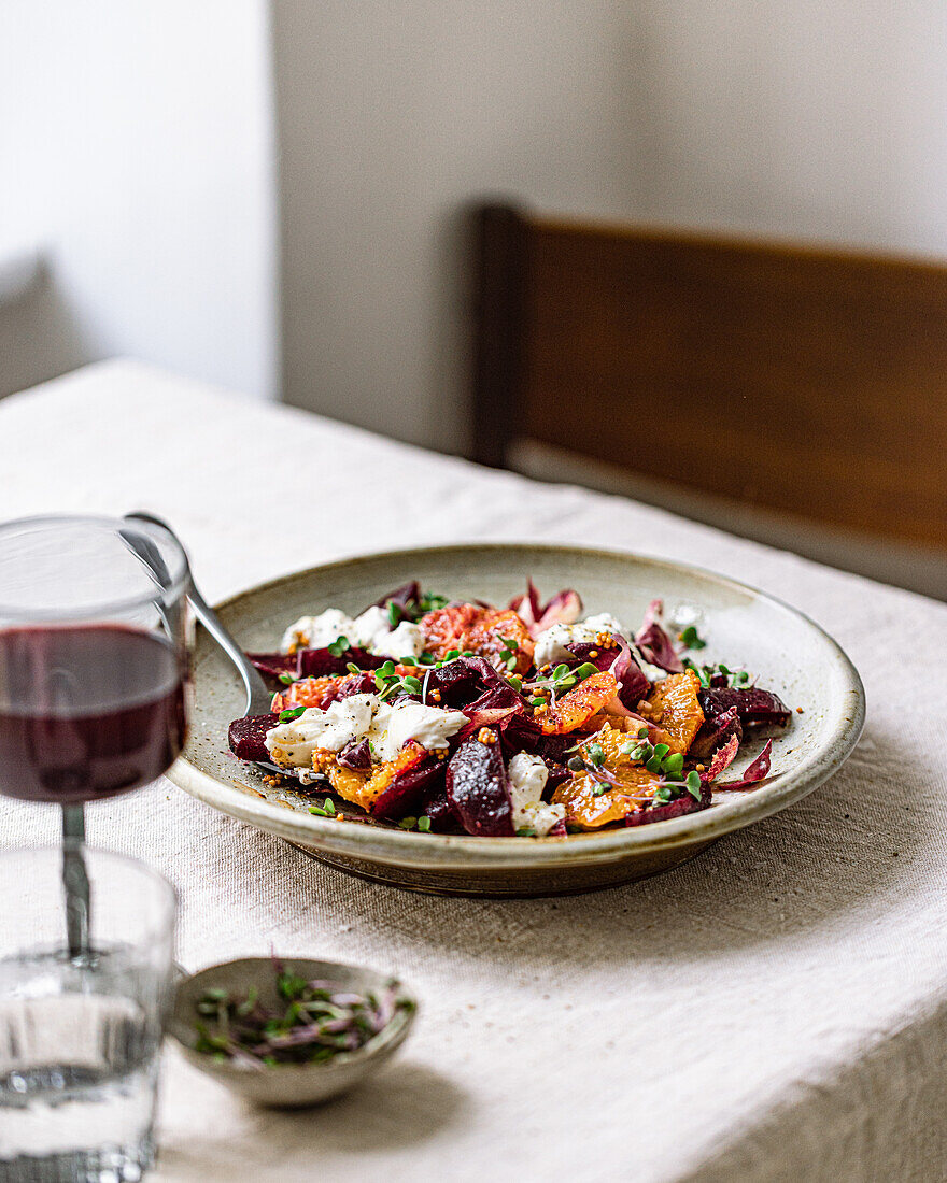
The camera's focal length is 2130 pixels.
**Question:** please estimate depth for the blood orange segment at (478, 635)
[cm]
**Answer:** Maybe 92.7 cm.

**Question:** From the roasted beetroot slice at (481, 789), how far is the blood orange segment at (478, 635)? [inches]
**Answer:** Close to 5.8 in.

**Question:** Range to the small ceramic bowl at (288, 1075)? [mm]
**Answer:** Roughly 683 mm from the viewpoint.

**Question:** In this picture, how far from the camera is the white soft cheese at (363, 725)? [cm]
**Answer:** That's 83.5 cm.

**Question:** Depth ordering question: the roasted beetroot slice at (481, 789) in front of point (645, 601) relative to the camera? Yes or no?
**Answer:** yes

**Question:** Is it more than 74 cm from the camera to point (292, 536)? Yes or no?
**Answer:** yes

